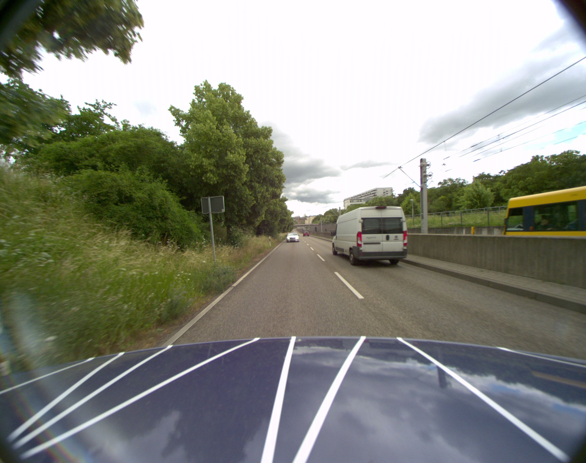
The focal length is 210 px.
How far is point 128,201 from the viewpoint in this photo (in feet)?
28.6

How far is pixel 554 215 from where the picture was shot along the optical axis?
8.60 meters

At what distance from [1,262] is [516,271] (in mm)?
11244

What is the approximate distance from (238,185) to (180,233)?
461cm

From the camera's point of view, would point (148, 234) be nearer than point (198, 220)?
Yes

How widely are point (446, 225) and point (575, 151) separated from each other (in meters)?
39.6

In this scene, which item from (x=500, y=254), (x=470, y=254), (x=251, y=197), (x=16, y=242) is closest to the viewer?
(x=16, y=242)

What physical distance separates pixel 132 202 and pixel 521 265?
13178 millimetres

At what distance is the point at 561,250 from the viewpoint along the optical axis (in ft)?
14.9

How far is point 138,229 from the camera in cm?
782

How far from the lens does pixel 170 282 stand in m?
5.17

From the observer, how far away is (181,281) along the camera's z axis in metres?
5.43

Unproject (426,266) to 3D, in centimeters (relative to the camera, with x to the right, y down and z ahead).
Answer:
(427, 107, 666)

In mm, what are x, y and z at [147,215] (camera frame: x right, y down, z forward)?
(-5917, -743, 8292)

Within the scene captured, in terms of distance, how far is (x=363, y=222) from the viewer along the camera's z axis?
24.7ft

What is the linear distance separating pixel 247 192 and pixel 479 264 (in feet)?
36.9

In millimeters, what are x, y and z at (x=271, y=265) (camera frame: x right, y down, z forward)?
(-1148, 1626, 10624)

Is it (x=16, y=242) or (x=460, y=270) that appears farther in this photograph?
(x=460, y=270)

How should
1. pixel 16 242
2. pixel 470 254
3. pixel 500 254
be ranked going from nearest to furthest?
pixel 16 242 → pixel 500 254 → pixel 470 254

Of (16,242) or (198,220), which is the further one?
(198,220)

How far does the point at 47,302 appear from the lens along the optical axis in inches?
111

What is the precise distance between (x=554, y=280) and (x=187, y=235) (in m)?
11.7

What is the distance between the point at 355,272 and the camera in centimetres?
818
